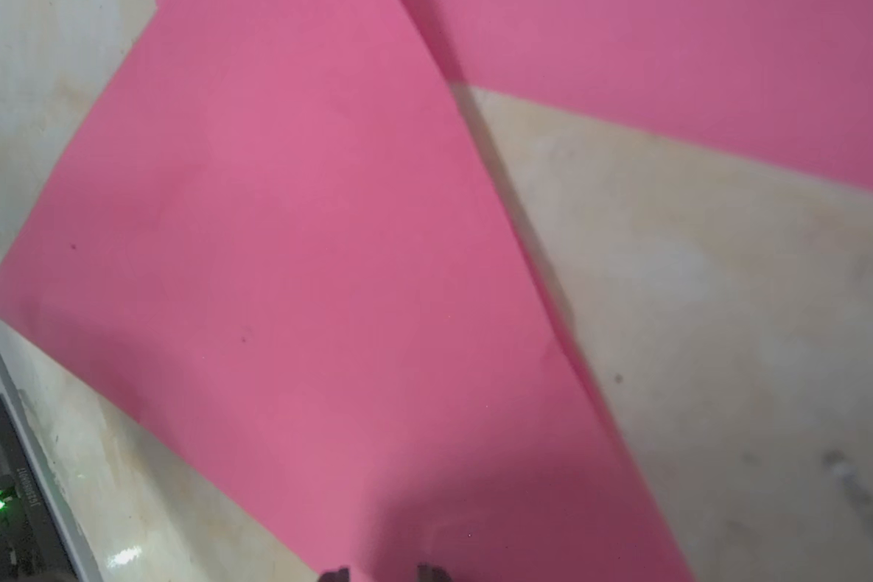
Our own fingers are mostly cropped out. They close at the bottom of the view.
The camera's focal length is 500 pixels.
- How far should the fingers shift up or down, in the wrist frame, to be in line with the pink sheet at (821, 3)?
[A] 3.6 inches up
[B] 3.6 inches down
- A
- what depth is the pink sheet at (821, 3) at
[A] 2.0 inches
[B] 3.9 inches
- A
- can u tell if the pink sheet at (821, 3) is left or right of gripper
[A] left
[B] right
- B
